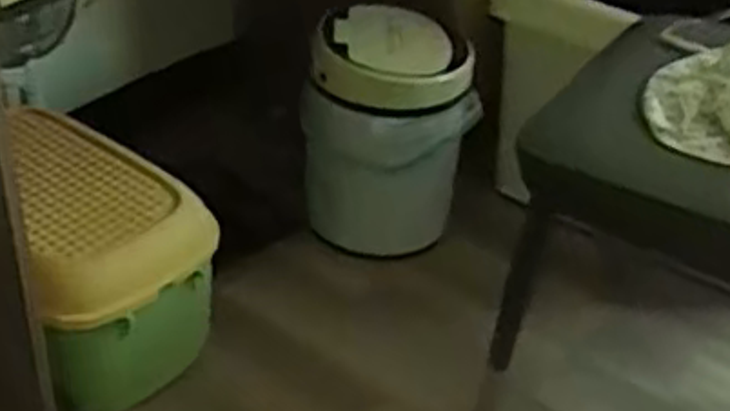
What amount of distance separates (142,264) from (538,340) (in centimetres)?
59.7

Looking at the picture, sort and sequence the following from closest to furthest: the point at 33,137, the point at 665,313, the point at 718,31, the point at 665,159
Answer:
the point at 665,159 → the point at 718,31 → the point at 33,137 → the point at 665,313

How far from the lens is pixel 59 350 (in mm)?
1241

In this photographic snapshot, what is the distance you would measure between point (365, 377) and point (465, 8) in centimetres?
55.9

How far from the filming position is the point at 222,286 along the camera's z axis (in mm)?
1544

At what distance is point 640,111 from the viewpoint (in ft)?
3.66

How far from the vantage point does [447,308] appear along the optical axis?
58.50 inches

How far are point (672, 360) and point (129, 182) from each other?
2.591ft

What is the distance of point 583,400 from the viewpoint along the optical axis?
4.729ft

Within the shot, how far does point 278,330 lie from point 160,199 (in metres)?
0.33

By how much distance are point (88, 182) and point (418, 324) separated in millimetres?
501

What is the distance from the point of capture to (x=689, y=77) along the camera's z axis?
1.16 meters

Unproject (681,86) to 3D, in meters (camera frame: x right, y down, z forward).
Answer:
(0.338, -0.127, 1.143)

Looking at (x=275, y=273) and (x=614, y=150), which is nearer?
(x=614, y=150)

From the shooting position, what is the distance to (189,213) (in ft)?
4.21

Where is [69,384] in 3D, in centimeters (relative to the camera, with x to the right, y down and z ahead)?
(-36.7, 22.2, 128.4)

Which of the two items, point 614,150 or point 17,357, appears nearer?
point 614,150

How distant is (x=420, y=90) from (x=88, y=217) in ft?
1.53

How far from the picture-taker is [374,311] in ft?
4.94

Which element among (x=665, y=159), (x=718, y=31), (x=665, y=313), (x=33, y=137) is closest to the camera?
(x=665, y=159)

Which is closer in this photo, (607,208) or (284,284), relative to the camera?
(607,208)

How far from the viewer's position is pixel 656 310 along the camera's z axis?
60.82 inches

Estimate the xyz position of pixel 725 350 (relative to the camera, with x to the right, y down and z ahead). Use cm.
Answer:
(50.3, 20.2, 148.9)
